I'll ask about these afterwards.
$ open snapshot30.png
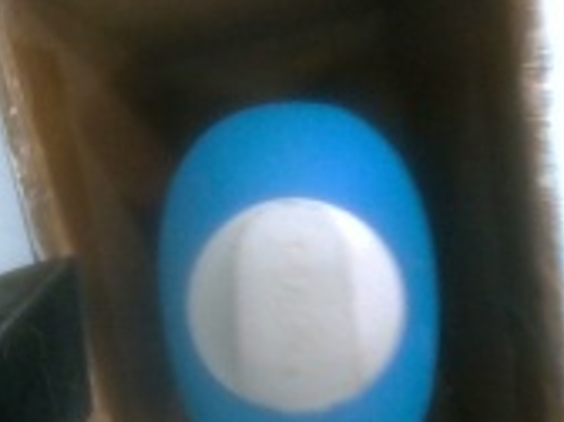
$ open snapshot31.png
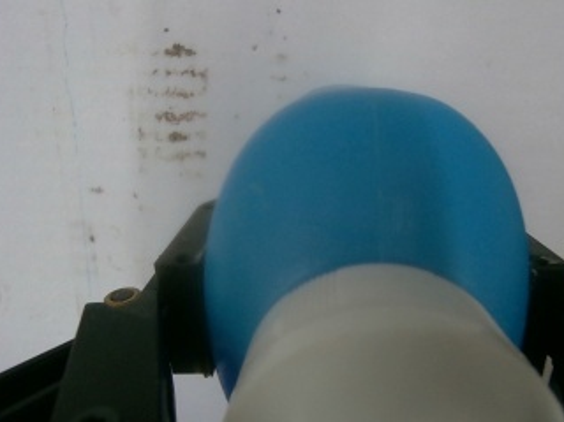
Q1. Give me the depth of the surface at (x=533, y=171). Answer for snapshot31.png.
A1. From where the picture was taken, the surface at (x=533, y=171) is about 20.2 cm away.

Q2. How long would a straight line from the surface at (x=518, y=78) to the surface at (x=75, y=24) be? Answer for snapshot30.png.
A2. The surface at (x=518, y=78) and the surface at (x=75, y=24) are 10.5 cm apart.

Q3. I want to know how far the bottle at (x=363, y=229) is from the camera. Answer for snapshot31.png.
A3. Measured from the camera, the bottle at (x=363, y=229) is 6.9 cm away.

